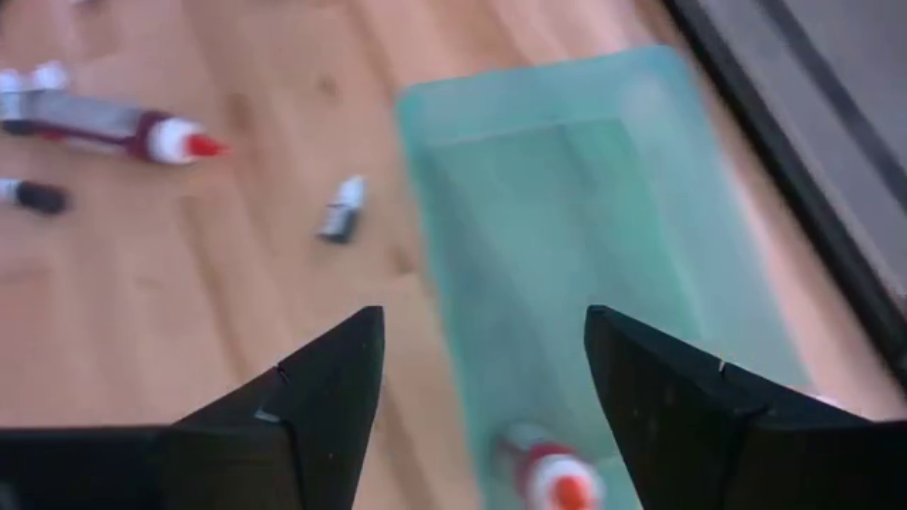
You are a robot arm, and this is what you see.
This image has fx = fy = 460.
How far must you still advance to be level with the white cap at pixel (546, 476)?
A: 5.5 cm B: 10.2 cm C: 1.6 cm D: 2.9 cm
A

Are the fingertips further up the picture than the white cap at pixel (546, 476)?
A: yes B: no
A

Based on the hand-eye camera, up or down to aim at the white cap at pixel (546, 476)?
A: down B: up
A

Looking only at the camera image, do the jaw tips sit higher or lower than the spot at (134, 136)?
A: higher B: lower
B

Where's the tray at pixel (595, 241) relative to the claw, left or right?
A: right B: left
A

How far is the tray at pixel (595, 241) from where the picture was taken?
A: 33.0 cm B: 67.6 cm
A

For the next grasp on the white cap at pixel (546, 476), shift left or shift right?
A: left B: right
B

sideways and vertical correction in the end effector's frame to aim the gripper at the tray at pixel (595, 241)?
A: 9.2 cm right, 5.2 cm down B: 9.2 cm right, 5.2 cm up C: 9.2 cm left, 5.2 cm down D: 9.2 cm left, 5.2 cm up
A

